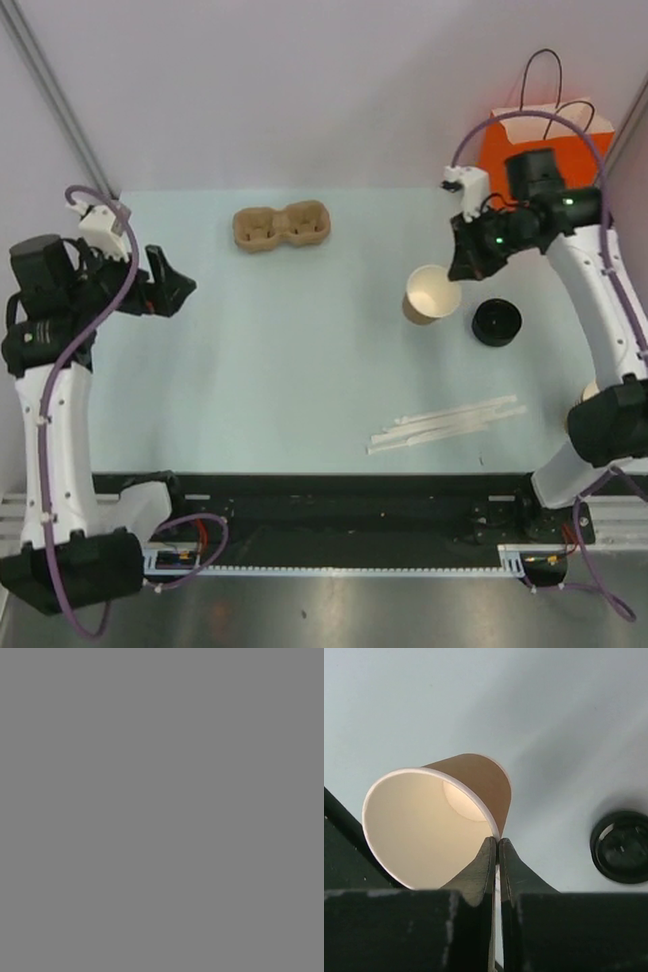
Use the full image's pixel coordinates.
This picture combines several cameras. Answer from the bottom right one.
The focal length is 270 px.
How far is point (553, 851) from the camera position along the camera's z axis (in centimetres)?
38.5

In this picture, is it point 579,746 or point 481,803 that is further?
point 579,746

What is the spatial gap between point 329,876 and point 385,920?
557 mm

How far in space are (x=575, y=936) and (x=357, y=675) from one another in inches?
19.58

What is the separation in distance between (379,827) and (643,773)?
32.6 centimetres

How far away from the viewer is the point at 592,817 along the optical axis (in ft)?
1.19

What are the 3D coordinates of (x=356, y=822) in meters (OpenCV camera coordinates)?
(-0.227, 0.022, 0.473)

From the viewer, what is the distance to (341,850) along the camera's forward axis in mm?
485

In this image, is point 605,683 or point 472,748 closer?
point 605,683

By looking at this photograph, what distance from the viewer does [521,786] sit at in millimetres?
382

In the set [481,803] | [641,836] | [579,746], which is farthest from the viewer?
[579,746]

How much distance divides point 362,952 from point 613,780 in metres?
0.37

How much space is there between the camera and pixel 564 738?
35.5 cm

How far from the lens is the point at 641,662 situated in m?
0.32

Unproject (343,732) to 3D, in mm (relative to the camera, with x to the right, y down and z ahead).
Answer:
(-235, -127, 445)

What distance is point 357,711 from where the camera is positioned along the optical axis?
0.43 metres

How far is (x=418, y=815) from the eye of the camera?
0.20 m
